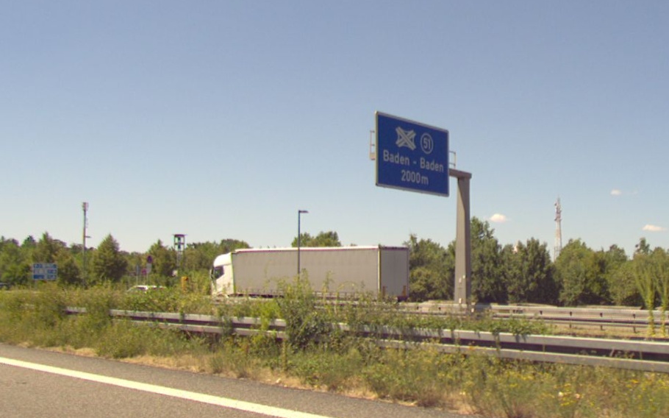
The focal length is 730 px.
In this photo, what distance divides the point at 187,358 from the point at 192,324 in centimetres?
92

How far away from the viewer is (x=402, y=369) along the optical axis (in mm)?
9289

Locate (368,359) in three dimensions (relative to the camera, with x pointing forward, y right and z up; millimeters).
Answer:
(9458, 456, -1902)

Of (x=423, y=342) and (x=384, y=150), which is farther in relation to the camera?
(x=384, y=150)

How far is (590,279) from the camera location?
47.1 m

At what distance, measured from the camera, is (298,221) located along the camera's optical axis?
42.3 metres

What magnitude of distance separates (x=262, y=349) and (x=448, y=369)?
417cm

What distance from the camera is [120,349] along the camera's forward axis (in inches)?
526

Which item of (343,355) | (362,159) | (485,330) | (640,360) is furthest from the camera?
(362,159)

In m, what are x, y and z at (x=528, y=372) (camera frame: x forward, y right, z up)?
(9.19, 2.51, -2.03)

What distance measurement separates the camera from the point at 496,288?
166 feet

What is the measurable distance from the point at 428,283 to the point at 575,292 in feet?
39.9

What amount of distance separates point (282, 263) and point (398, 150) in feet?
60.5

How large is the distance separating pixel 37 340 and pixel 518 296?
39.2 m

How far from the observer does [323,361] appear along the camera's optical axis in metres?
10.3

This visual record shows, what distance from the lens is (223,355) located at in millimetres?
12446

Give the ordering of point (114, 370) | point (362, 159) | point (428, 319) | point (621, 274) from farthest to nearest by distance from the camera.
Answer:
point (621, 274) → point (362, 159) → point (114, 370) → point (428, 319)

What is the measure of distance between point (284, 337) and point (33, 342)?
272 inches

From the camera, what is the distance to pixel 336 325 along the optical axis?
10.8m

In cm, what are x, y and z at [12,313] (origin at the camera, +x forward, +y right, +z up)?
(1952, -821, -261)

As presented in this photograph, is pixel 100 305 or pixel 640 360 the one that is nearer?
pixel 640 360

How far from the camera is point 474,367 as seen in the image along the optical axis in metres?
8.34

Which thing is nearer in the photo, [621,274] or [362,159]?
[362,159]
